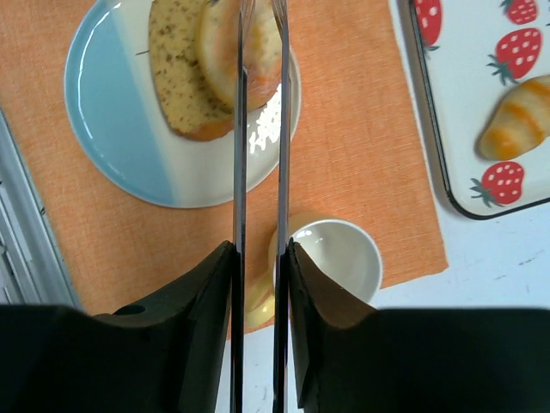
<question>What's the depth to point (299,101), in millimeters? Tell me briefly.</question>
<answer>Looking through the camera, point (299,101) is about 312 millimeters away.</answer>
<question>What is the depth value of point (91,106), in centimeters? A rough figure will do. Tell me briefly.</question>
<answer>The camera is separated from point (91,106) by 30 centimeters.</answer>
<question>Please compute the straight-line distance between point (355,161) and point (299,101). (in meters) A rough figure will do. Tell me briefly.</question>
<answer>The distance separating point (355,161) and point (299,101) is roughly 0.08 meters.</answer>
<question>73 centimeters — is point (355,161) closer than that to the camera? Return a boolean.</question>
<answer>true</answer>
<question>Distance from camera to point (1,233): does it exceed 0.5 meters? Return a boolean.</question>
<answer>false</answer>
